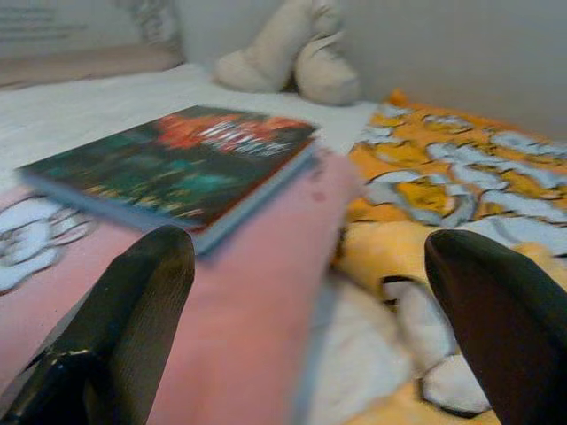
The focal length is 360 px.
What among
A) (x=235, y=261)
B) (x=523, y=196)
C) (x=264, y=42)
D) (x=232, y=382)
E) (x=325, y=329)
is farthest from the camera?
(x=264, y=42)

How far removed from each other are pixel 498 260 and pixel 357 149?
0.699 m

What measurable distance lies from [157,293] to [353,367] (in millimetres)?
244

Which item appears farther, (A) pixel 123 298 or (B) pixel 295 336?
(B) pixel 295 336

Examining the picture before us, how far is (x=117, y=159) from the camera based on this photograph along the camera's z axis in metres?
0.263

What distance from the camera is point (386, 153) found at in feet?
2.454

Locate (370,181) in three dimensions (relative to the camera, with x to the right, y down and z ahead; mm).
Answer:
(144, -47, 600)

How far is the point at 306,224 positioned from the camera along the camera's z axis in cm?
29.0

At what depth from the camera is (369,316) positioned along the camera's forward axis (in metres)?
0.330

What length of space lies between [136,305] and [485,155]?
92.6 cm

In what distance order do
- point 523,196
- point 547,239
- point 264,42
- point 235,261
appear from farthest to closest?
point 264,42, point 523,196, point 547,239, point 235,261

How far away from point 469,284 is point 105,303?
0.077 meters

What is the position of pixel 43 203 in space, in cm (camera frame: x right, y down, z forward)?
(-15.3, -0.4, 22.8)

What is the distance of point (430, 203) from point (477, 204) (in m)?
0.091

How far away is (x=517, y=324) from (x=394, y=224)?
0.339m

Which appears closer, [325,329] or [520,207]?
[325,329]

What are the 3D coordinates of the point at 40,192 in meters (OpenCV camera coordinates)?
(-0.160, -0.011, 0.235)

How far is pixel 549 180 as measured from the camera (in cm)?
74.5

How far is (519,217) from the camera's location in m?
0.562

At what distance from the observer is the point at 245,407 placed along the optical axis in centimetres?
17.5

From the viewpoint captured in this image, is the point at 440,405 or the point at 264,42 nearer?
the point at 440,405

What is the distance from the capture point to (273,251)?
0.242m

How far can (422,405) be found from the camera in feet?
0.794
